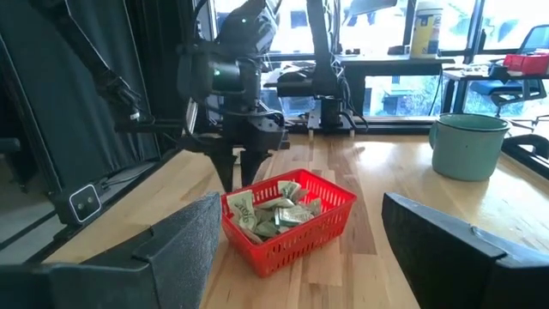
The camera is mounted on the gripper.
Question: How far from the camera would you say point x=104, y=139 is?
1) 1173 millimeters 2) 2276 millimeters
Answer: 2)

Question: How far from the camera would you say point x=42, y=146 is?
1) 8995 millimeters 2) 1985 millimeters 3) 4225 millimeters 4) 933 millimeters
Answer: 2)

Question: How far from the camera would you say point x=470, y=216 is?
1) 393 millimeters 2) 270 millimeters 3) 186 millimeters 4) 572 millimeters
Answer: 1)

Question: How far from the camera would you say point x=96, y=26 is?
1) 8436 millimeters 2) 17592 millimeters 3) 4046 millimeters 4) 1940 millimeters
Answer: 4)

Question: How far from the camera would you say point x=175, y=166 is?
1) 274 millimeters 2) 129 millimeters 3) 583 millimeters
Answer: 3)

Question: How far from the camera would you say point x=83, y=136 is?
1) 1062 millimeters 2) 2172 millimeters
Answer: 2)

